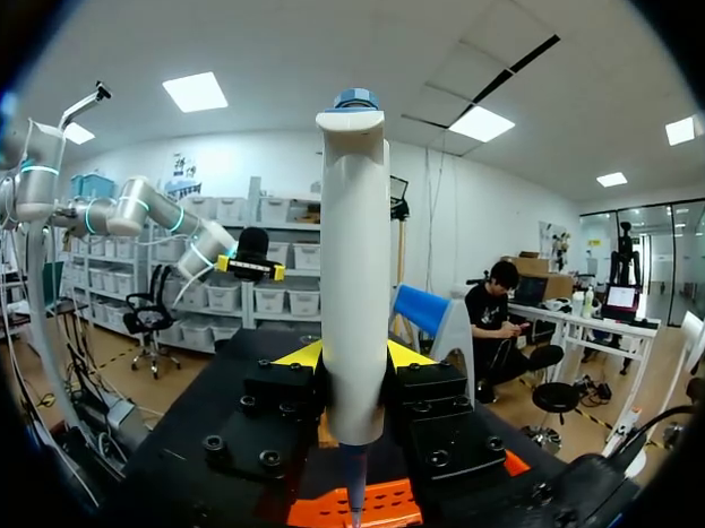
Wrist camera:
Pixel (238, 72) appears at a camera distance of 5 feet.
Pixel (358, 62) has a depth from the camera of 5 feet.
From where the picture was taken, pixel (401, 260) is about 8 feet away.
